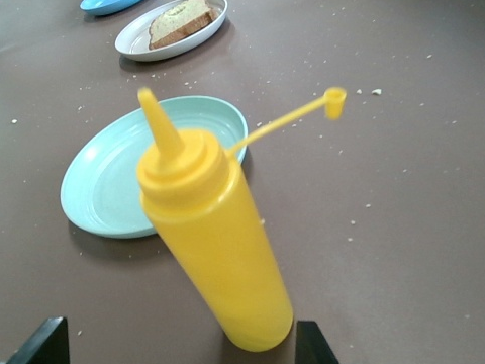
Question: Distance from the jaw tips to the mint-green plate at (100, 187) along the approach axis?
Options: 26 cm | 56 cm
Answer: 26 cm

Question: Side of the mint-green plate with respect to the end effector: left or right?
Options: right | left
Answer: left

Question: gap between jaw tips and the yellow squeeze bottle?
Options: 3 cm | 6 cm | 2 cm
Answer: 6 cm

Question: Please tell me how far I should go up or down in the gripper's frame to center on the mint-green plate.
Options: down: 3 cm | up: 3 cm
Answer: up: 3 cm

